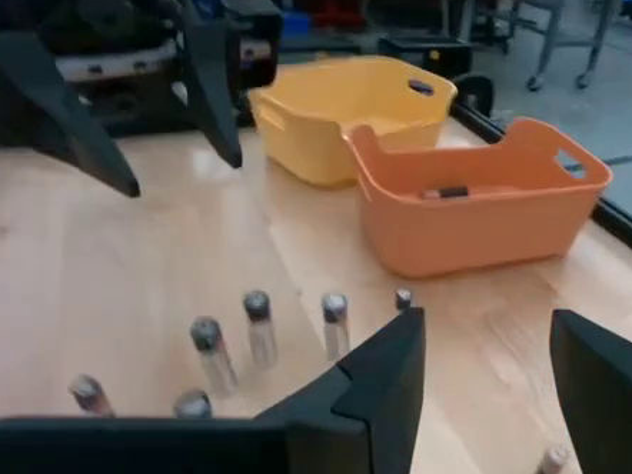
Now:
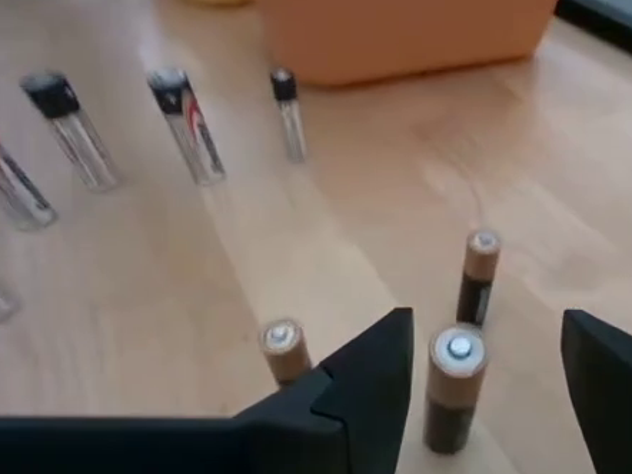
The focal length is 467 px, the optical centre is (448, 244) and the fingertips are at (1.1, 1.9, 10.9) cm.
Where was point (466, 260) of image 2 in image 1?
[543, 464]
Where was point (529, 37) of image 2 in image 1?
[564, 239]
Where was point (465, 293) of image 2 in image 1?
out of view
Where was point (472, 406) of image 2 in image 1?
out of view
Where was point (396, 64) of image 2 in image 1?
[466, 264]
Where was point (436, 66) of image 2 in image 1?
[494, 263]
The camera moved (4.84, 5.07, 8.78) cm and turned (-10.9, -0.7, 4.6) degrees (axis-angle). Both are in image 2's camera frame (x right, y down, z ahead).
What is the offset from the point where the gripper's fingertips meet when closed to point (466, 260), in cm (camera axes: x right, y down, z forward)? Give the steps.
Same point in image 1: (543, 464)
Lens distortion: small
Without the rotation = (543, 464) rotated by (10.9, 0.7, -4.6) degrees = (555, 356)
Parallax in y = 356 - 260 = 96 px
Pixels from centre = 356 - 244 = 112 px
Depth = (focal length · move down - pixels from centre · move ahead) / parallax = (467 · 5.07 - 112 · 8.78) / 96 = (2367.69 - 983.36) / 96 = 1384.33 / 96 = 14.4 cm
Right of the camera = (x - centre x) · depth / focal length = (466 - 448) · 14.4 / 467 = 0.6 cm
Down from the camera = (y - centre y) · depth / focal length = (260 - 244) · 14.4 / 467 = 0.5 cm
From the fingertips = (right, down, depth) - fingertips = (0.6, 0.5, 14.4) - (1.1, 1.9, 10.9) = (-0.5, -1.4, 3.5) cm
Between the fingers? no
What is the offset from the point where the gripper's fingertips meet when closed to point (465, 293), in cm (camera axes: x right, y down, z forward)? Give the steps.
Same point in image 1: out of view, so can't triangulate
Depth by eye ≈ 15.3 cm
Right of the camera = (x - centre x) · depth / focal length = (465 - 448) · 15.3 / 467 = 0.6 cm
Down from the camera = (y - centre y) · depth / focal length = (293 - 244) · 15.3 / 467 = 1.6 cm
From the fingertips = (right, down, depth) - fingertips = (0.6, 1.6, 15.3) - (1.1, 1.9, 10.9) = (-0.5, -0.3, 4.4) cm
Between the fingers? no
